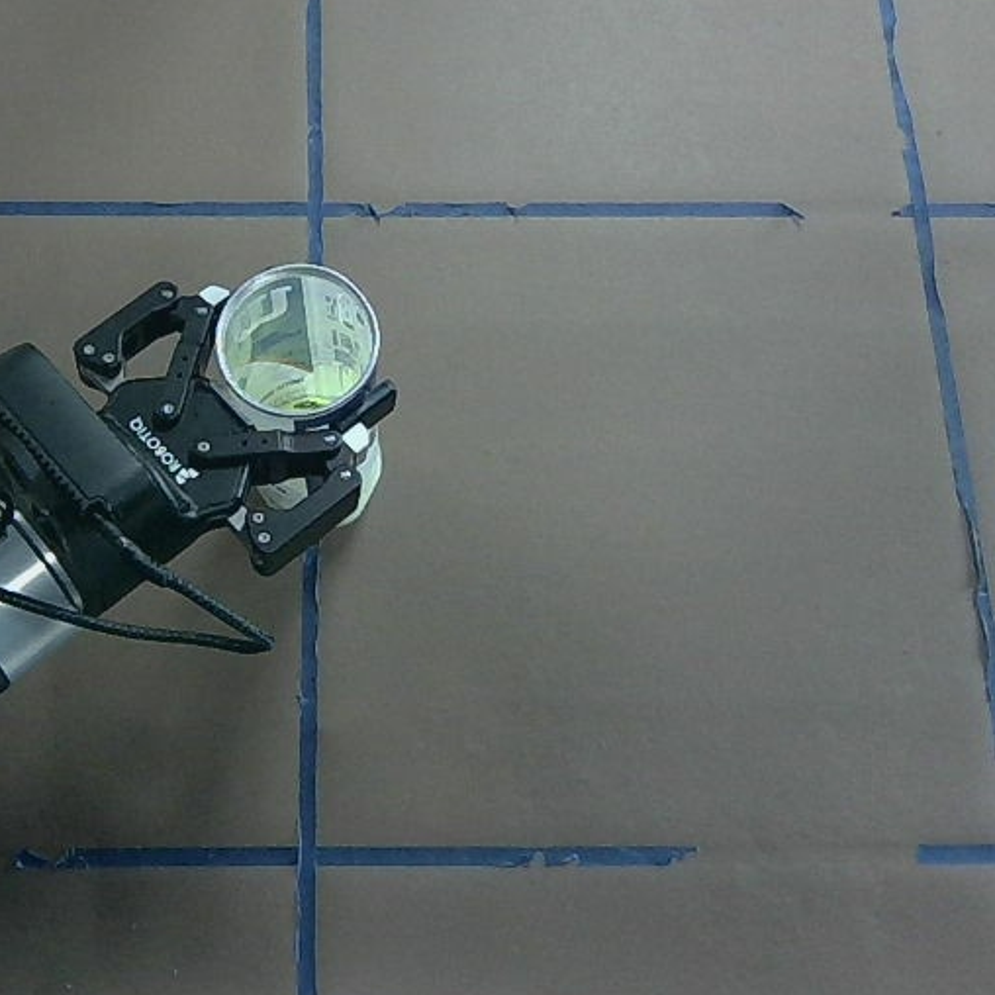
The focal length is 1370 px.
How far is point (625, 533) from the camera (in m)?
0.82
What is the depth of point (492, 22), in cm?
95.1
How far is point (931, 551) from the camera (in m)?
0.82
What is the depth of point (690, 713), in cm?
78.8
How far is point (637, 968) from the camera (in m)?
0.74
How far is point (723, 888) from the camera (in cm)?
75.4
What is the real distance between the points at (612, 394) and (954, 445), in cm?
21.3
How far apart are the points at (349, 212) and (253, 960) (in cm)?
45.5
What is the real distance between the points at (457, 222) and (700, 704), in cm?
33.4
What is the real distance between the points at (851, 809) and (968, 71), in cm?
50.4
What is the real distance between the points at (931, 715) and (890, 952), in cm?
13.3
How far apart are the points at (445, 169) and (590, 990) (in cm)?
50.2
